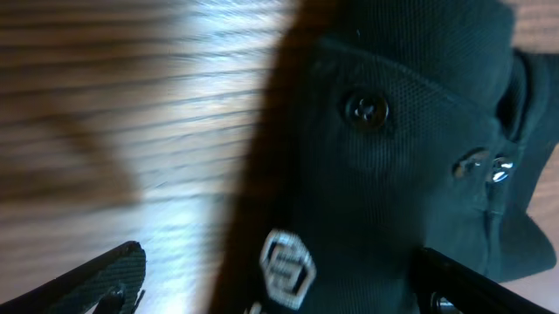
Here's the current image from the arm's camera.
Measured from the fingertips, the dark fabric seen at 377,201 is 3.8 centimeters away.
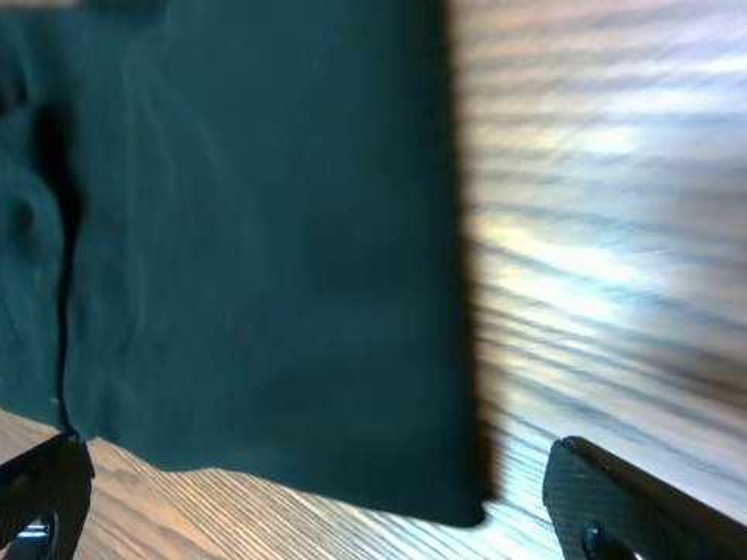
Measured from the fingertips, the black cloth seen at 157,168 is 15.0 centimeters away.
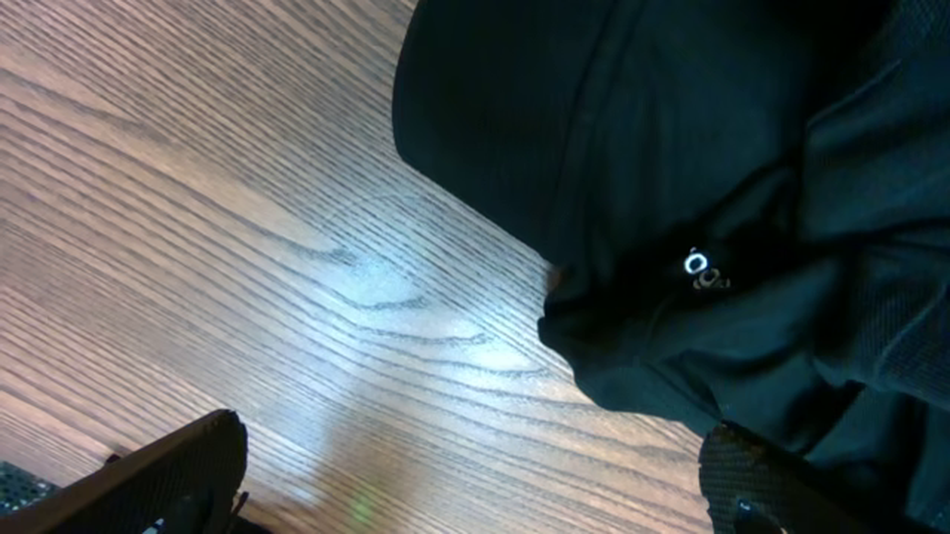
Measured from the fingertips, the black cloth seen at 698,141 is 11.4 centimeters away.
